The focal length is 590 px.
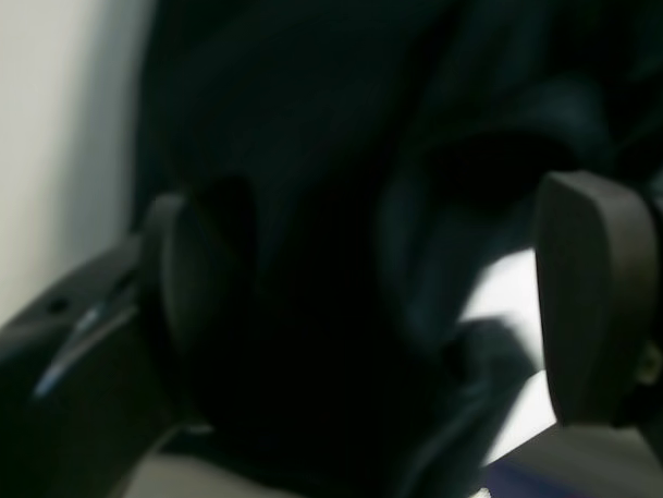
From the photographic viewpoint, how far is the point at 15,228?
161mm

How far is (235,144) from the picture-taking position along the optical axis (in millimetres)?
159

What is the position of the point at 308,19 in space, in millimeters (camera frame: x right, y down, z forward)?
(-6, -63, 165)

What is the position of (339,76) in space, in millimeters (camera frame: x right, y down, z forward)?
(3, -48, 167)

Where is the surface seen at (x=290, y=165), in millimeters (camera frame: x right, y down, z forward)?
(-10, -23, 163)

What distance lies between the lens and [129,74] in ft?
0.56

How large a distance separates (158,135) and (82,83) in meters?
0.02

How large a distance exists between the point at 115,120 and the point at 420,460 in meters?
0.12

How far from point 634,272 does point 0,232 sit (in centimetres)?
14.9

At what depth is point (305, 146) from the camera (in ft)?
0.54

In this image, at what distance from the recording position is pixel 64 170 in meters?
0.17

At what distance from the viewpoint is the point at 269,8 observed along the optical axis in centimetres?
16.3

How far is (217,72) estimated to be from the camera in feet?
0.52

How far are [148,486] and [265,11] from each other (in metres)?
0.13

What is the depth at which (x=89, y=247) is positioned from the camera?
0.17 m

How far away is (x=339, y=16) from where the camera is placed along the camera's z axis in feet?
0.55

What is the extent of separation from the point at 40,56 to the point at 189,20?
3.9cm
